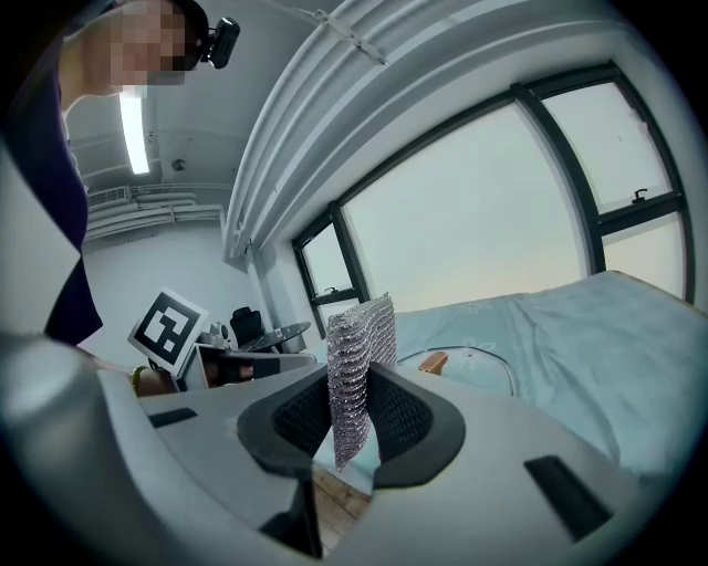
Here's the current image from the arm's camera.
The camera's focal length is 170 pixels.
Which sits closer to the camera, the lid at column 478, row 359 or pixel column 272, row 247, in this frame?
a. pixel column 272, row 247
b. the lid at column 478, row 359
b. the lid at column 478, row 359
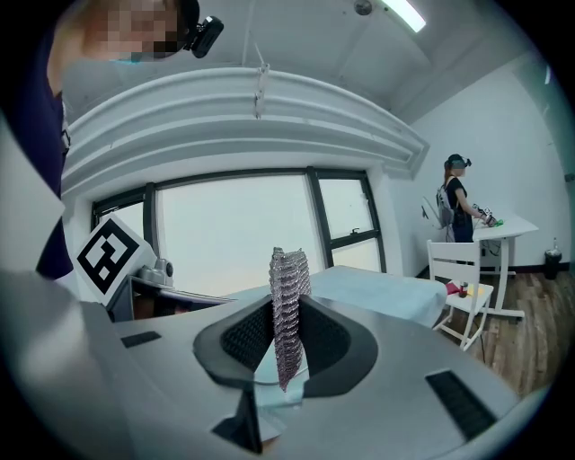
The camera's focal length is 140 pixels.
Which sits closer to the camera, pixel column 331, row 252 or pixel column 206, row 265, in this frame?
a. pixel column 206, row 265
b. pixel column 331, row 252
a. pixel column 206, row 265
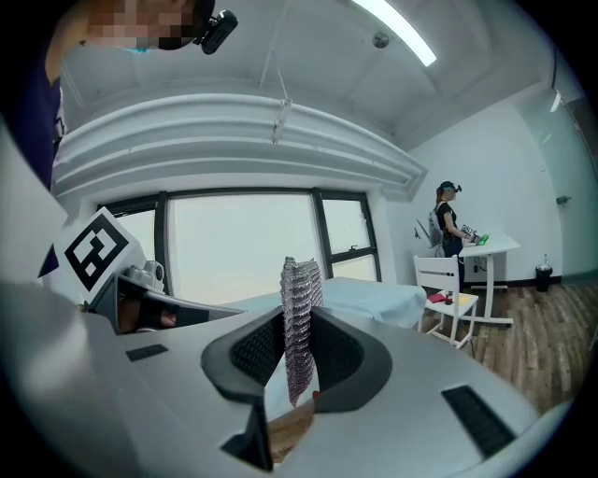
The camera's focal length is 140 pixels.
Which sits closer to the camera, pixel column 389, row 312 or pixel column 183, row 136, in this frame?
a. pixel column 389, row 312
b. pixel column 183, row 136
a. pixel column 389, row 312
